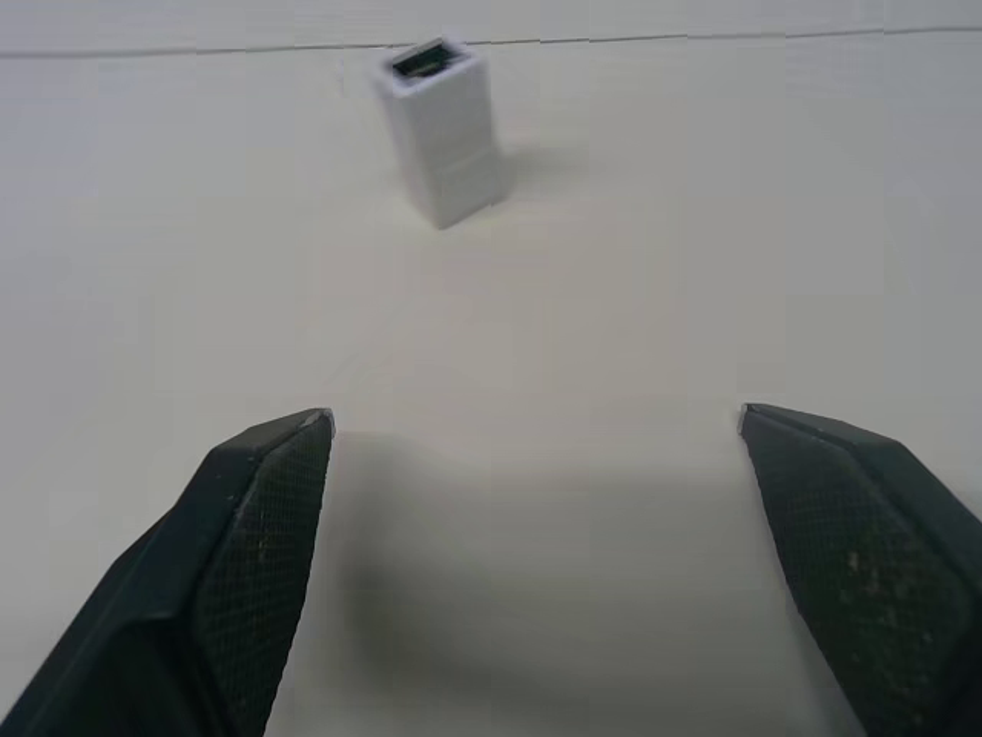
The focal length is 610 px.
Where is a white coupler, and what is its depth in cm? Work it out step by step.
Pixel: (442, 126)
Edge pixels: (419, 45), (474, 214)
Size in the image = √((474 − 419)² + (214 − 45)²) = 178 px
Real size ≈ 3.7 cm
Depth = focal length × real size ÷ size in the image = 610 × 3.7 ÷ 178 = 12.7 cm
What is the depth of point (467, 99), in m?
0.117
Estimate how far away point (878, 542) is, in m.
0.065
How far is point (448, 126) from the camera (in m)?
0.120
